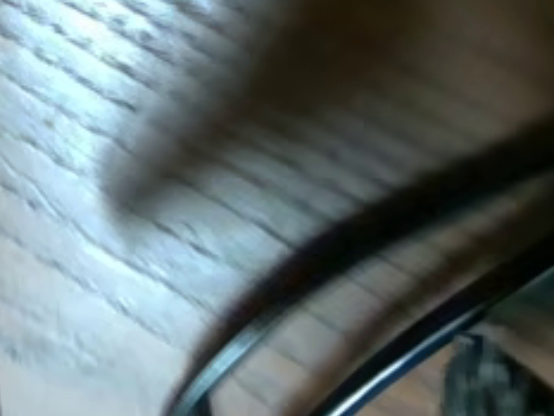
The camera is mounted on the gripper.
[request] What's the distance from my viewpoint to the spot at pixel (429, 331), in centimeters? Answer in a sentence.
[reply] The camera is separated from the spot at pixel (429, 331) by 10.7 cm.
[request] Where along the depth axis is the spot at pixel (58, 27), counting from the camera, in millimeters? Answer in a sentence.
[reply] Looking through the camera, the spot at pixel (58, 27) is about 95 mm away.
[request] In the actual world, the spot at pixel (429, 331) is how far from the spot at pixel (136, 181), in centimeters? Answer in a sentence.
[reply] The real-world distance between the spot at pixel (429, 331) and the spot at pixel (136, 181) is approximately 4.4 cm.
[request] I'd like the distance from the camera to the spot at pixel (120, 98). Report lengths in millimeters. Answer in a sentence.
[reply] The camera is separated from the spot at pixel (120, 98) by 99 mm.
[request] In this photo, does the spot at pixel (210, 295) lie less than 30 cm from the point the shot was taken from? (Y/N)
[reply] Y
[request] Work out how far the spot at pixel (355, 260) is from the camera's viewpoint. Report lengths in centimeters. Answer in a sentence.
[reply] The spot at pixel (355, 260) lies at roughly 10.6 cm from the camera.
